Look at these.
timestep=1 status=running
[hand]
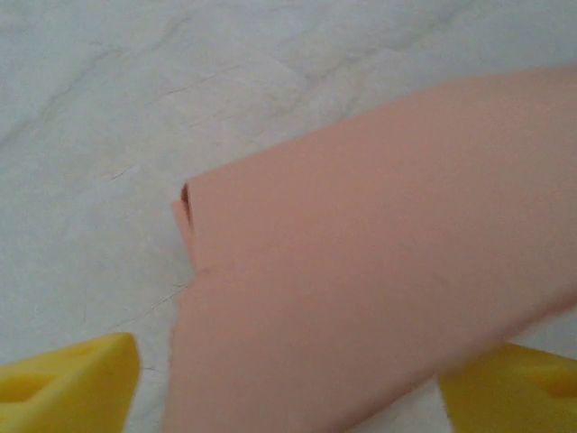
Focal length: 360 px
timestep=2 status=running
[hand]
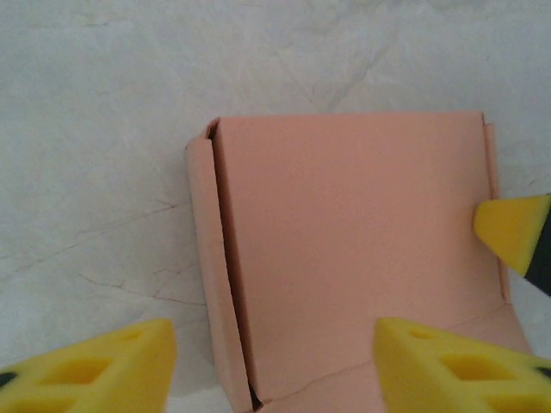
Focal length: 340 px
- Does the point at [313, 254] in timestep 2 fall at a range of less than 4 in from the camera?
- No
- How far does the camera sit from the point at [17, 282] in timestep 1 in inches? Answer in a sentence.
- Looking through the camera, the point at [17, 282] in timestep 1 is about 7.0 in away.
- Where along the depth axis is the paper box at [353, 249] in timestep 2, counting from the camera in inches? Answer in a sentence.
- The camera's distance to the paper box at [353, 249] in timestep 2 comes out to 5.5 in.
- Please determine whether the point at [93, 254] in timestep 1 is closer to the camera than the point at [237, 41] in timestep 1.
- Yes
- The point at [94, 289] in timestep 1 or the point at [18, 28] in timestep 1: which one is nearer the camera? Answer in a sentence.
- Between the point at [94, 289] in timestep 1 and the point at [18, 28] in timestep 1, the one closer to the camera is the point at [94, 289] in timestep 1.
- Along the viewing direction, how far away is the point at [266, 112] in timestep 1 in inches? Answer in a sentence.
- The depth of the point at [266, 112] in timestep 1 is 8.7 in.
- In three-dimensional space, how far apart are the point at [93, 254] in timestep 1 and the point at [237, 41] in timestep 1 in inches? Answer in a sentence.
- The distance of the point at [93, 254] in timestep 1 from the point at [237, 41] in timestep 1 is about 6.7 in.
